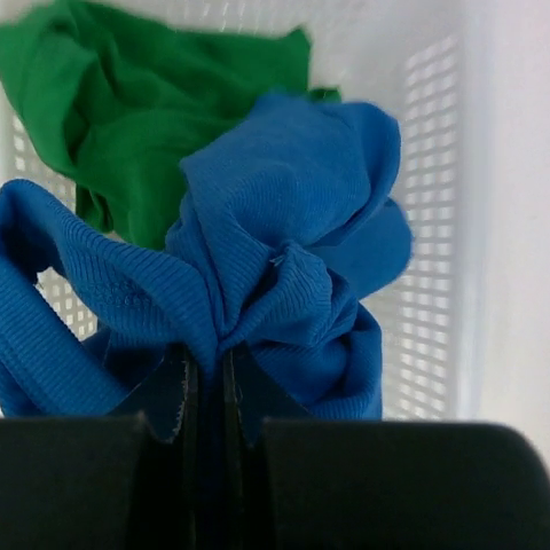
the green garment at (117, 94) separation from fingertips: 182 mm
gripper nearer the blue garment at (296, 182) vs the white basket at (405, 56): the blue garment
